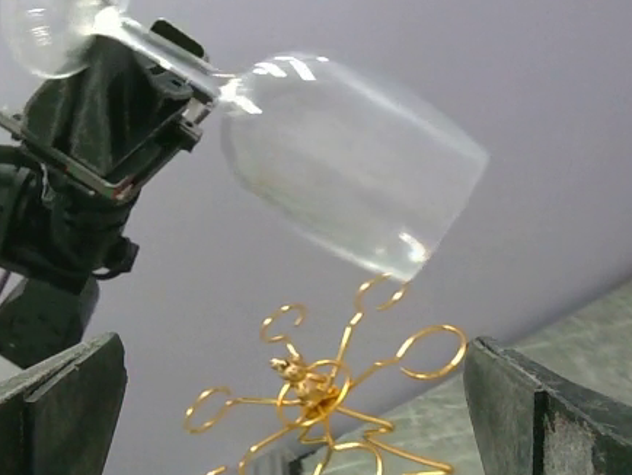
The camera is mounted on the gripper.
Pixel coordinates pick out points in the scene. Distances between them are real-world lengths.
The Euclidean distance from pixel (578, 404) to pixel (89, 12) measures 252mm.
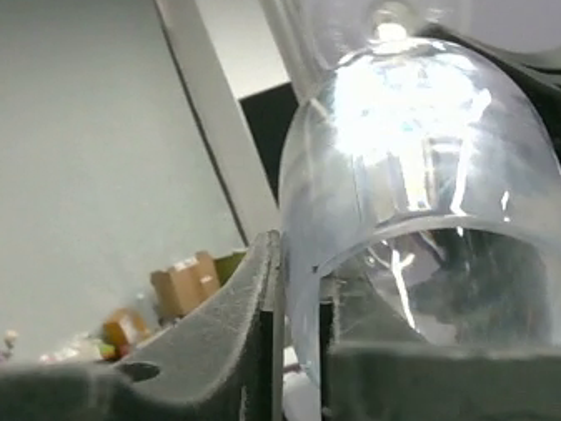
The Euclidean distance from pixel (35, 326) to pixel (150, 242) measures 579mm.
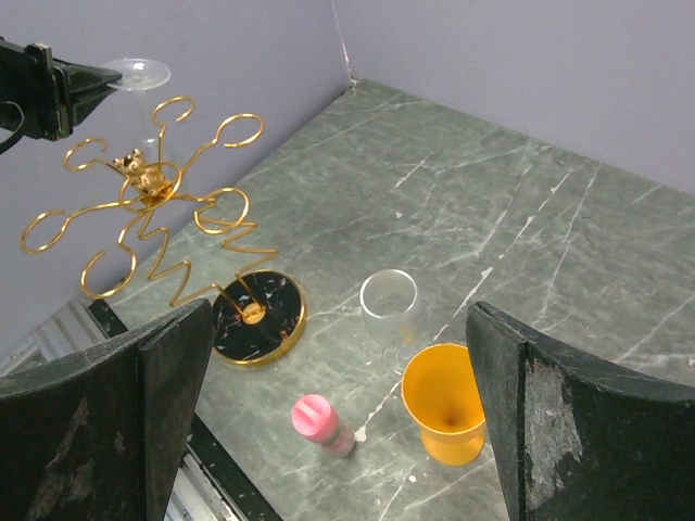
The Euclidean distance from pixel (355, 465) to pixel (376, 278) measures 238mm.
